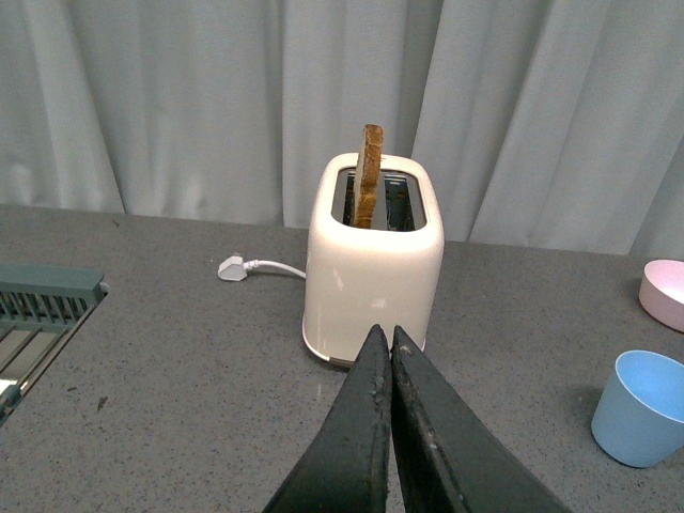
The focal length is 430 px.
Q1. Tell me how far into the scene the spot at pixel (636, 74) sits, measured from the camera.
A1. Around 545 mm.

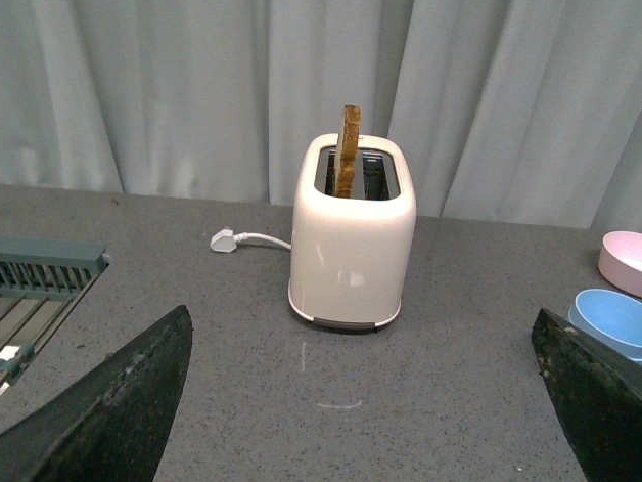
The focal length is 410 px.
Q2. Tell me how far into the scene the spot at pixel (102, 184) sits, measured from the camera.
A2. Around 738 mm.

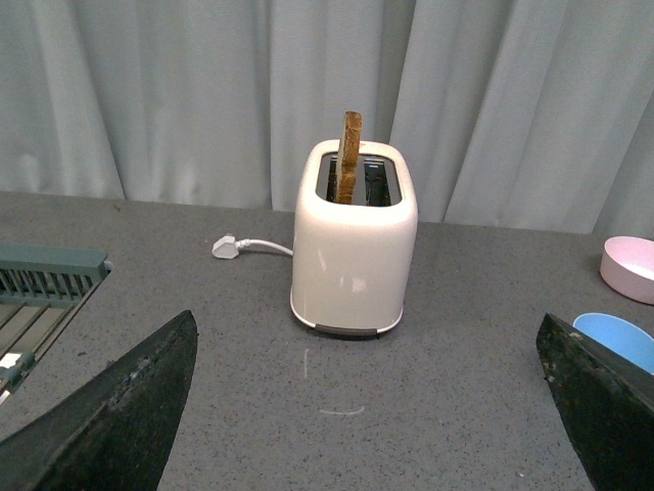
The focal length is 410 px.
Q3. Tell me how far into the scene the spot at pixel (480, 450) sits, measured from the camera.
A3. Around 373 mm.

